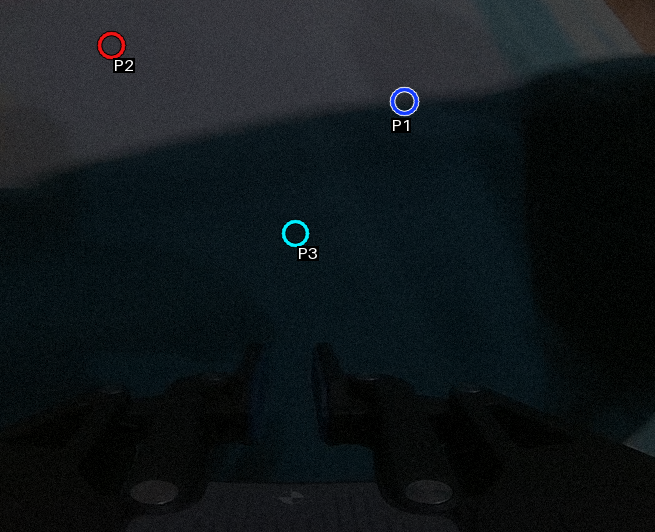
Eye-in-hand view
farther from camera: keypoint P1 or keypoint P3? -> keypoint P1
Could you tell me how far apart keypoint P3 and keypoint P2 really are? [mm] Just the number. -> 165
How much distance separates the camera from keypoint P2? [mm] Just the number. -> 240
